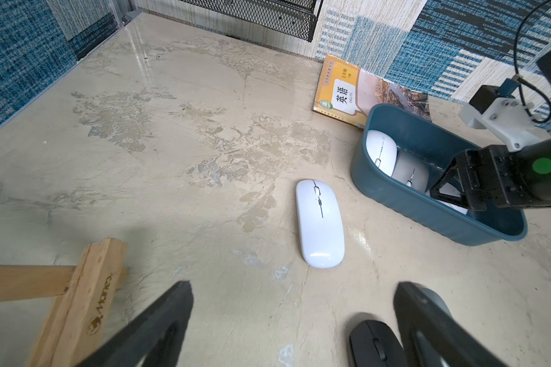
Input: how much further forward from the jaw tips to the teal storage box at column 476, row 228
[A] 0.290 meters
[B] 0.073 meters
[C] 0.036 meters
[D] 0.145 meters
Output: D
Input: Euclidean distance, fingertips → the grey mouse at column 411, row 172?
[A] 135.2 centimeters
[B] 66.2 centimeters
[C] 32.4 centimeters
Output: C
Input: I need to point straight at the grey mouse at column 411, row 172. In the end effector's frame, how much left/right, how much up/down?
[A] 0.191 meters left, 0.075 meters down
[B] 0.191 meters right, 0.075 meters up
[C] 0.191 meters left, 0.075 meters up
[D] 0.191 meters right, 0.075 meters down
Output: D
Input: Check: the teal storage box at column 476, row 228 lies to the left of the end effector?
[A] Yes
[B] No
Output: B
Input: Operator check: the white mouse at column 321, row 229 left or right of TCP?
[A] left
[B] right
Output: B
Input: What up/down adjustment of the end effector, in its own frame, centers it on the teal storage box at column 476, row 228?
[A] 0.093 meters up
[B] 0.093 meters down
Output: B
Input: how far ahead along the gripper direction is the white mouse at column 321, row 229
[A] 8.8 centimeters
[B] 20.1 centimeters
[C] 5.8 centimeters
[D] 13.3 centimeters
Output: D
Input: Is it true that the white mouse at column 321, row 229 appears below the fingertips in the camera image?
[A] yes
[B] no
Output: B
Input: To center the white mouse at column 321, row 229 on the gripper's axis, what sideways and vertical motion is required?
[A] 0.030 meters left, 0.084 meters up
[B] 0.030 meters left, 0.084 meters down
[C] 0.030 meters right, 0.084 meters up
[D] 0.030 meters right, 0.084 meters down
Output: D
